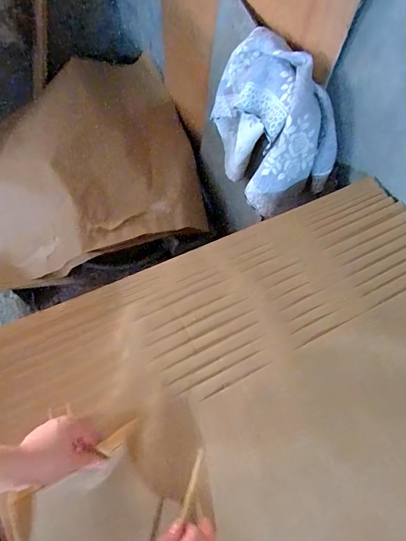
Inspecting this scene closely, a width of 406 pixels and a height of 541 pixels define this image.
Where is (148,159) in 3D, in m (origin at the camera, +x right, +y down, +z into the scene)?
(-0.180, -0.366, 1.255)

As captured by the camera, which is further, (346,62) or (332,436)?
(346,62)

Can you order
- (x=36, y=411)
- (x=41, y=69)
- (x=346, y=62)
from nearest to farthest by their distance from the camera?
(x=36, y=411) < (x=346, y=62) < (x=41, y=69)

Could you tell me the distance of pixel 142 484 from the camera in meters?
0.486

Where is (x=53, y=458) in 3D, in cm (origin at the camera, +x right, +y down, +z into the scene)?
(-15.9, 20.1, 40.5)

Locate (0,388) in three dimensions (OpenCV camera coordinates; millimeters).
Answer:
(-287, 168, 538)

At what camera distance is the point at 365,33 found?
0.554 m

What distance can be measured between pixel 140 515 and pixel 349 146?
65.8cm

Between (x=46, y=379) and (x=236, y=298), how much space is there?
11.91 inches

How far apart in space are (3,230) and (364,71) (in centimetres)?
119.2

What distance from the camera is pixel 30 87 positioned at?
1.287 m

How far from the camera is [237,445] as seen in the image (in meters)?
0.505

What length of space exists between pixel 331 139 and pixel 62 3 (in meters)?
0.917

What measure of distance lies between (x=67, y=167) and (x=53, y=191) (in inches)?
3.58

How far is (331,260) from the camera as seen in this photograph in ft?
2.003

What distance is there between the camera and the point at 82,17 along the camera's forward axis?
1.137 m

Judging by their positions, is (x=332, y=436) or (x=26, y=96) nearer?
(x=332, y=436)

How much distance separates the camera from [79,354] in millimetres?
555

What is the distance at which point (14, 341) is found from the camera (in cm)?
55.2

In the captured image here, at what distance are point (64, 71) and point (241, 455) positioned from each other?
4.254ft

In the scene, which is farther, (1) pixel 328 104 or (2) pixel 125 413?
(1) pixel 328 104

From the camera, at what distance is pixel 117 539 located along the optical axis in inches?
17.94

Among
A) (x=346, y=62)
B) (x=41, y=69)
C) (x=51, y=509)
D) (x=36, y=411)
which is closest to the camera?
(x=51, y=509)
